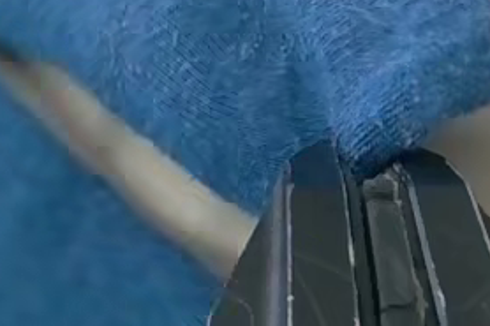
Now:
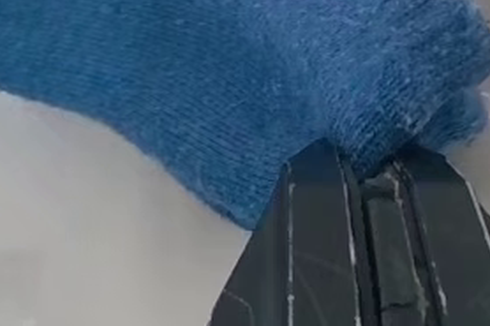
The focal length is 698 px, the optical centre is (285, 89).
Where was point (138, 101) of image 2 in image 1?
moved
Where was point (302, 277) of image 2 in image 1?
on the gripper
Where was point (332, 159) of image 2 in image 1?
on the gripper
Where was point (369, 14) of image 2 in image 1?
moved
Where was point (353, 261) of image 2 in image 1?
on the gripper
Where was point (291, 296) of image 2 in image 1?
on the gripper
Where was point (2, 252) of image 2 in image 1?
out of view
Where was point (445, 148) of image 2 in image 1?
on the gripper
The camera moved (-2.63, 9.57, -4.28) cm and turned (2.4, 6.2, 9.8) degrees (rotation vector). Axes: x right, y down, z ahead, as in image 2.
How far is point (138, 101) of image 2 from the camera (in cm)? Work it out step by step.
Match in image 1: it moved, so can't triangulate
Estimated depth ~ 12.8 cm
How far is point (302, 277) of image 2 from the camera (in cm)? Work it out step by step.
Match in image 1: it moves with the camera, so can't triangulate
Estimated depth ~ 6.5 cm
